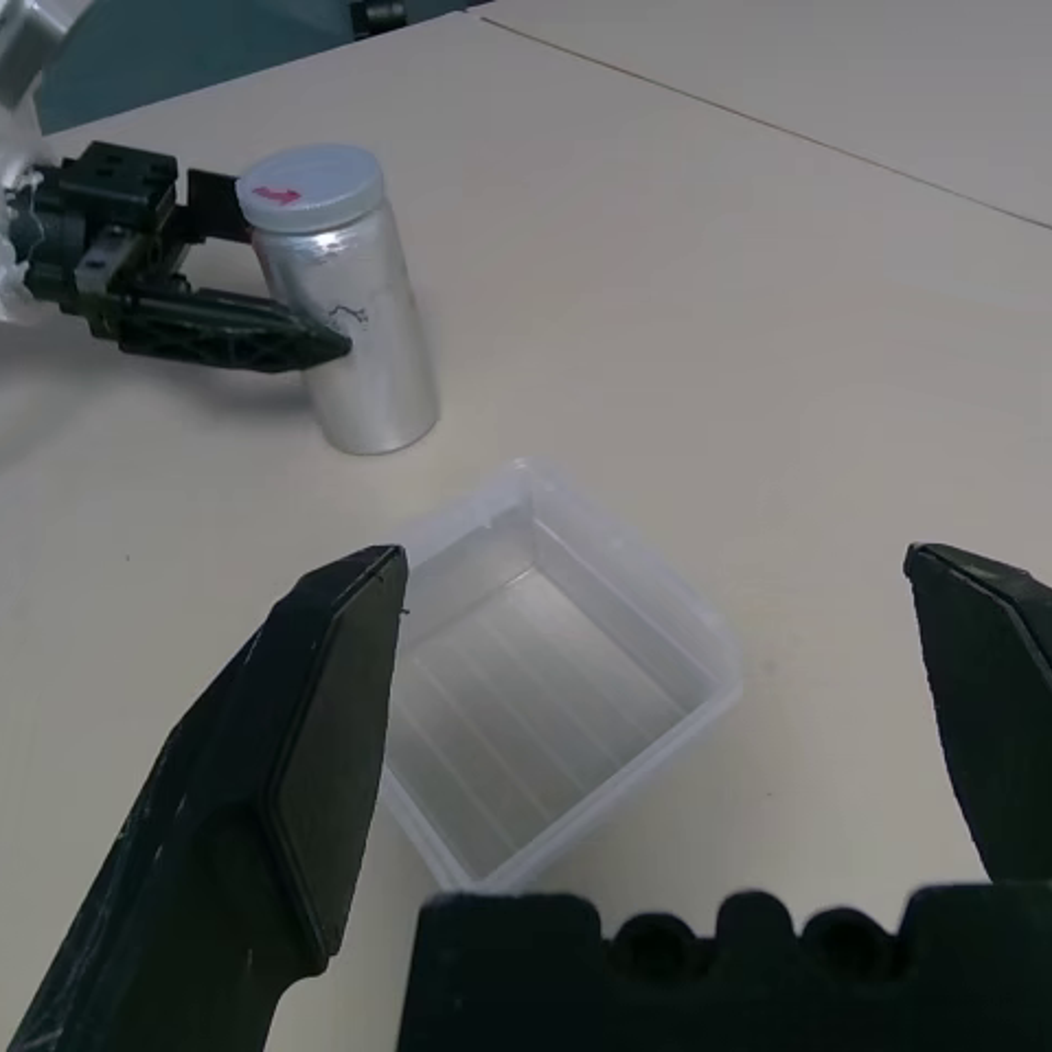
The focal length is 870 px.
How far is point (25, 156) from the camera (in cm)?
31.5
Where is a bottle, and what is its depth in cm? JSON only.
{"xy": [312, 202], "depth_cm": 31.2}
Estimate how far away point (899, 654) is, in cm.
29.2
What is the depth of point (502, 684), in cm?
29.4
